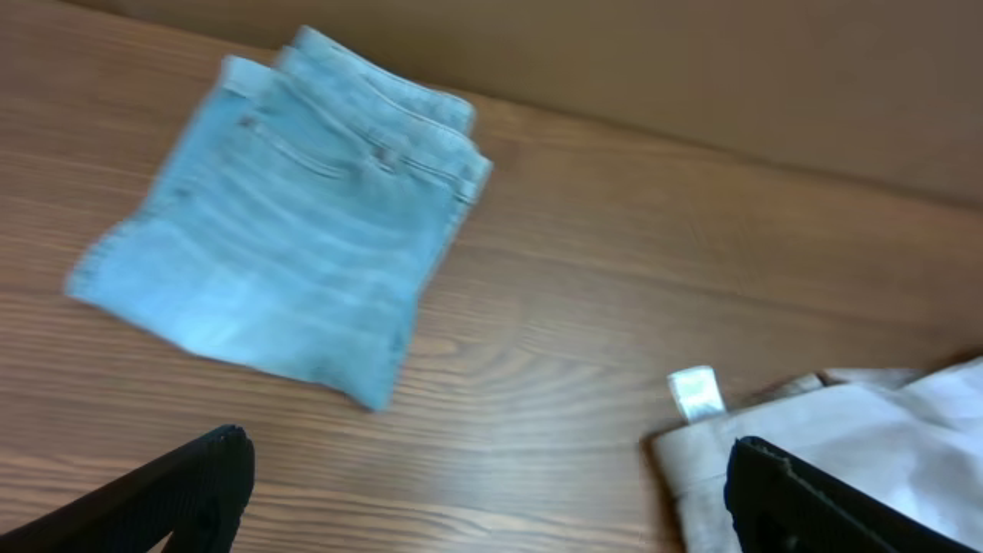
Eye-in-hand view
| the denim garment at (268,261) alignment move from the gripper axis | 169 millimeters left, then 82 millimeters down |
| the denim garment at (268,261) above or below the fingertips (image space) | above |
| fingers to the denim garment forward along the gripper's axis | 270 millimeters |
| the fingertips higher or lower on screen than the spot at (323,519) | higher |
